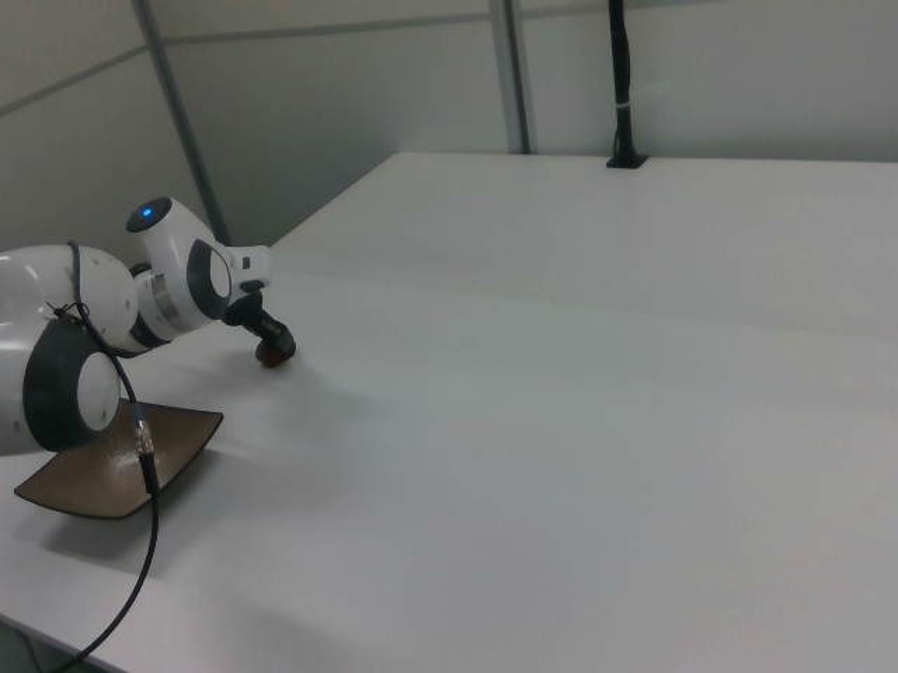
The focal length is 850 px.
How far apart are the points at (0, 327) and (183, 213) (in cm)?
40.9
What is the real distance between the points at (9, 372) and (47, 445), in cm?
7.0
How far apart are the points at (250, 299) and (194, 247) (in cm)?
16.3
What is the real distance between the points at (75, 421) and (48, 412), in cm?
2.3
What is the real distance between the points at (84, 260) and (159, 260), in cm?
25.5
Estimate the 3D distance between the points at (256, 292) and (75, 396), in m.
0.585
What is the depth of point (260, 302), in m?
1.290
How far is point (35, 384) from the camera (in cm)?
69.9
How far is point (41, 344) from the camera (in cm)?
71.9
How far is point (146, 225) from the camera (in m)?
1.105
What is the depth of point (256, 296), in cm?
128.1
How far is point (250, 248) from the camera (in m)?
1.242
